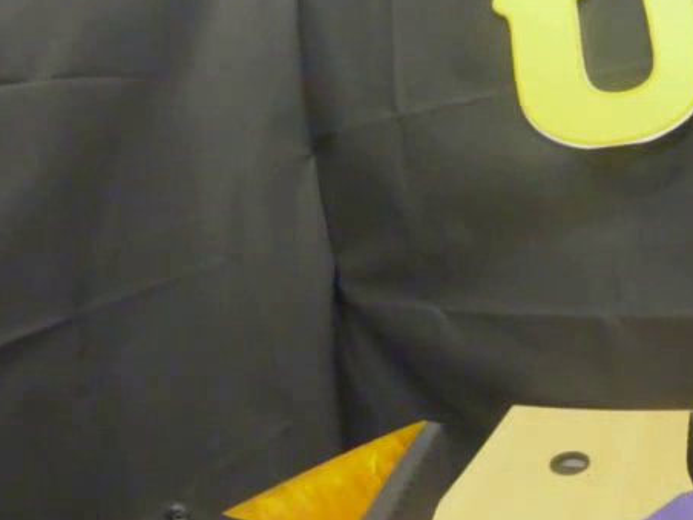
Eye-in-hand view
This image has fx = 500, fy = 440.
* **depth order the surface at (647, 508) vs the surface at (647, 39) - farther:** the surface at (647, 39)
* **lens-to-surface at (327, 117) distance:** 113.2 centimetres
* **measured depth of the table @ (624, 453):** 60.0 centimetres
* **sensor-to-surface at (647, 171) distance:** 62.2 centimetres
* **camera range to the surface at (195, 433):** 91.7 centimetres
